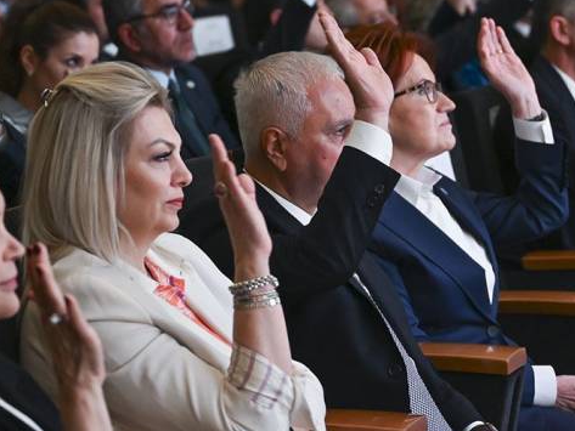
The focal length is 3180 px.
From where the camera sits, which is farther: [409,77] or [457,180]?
[457,180]

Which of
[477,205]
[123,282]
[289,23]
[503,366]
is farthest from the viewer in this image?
[289,23]

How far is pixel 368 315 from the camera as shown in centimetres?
509

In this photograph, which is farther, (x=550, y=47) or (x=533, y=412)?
(x=550, y=47)

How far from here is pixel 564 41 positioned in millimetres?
7656

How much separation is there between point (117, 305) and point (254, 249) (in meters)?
0.22

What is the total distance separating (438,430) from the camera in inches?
203

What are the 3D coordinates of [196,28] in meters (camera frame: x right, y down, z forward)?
(-0.30, -0.62, 10.49)

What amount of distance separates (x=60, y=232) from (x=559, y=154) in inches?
99.0

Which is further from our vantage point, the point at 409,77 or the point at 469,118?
the point at 469,118

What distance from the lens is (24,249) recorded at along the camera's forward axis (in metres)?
3.80

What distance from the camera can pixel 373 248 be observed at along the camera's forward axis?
18.3 feet

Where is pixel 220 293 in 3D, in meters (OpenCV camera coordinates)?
(-0.10, 0.11, 4.59)

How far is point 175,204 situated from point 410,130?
147 cm

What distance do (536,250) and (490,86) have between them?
0.46 metres

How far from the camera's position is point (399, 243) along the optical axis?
5574 mm

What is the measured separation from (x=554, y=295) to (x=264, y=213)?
1.37 m

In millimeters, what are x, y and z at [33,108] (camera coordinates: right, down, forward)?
(-575, -242, 7199)

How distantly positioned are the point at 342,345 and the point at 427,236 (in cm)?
64

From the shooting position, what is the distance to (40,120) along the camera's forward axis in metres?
4.30

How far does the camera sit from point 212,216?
5145mm

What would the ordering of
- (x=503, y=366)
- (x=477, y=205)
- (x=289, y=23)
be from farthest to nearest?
(x=289, y=23) > (x=477, y=205) > (x=503, y=366)

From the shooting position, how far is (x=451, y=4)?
10876 mm
